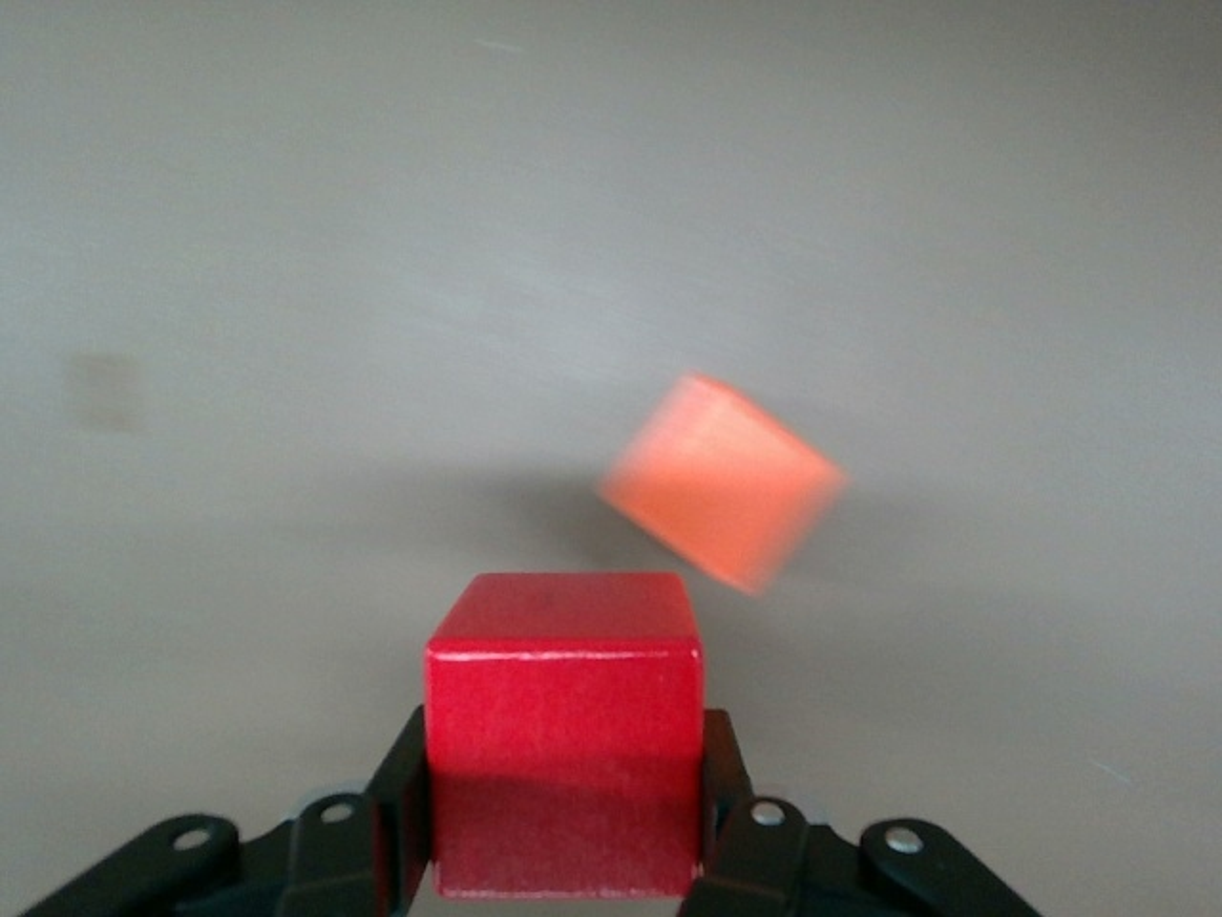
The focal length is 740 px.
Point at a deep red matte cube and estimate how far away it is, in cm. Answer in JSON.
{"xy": [562, 677], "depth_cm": 12.9}
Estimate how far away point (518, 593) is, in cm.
16.2
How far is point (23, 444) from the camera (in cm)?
27.9
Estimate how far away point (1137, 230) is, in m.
0.272
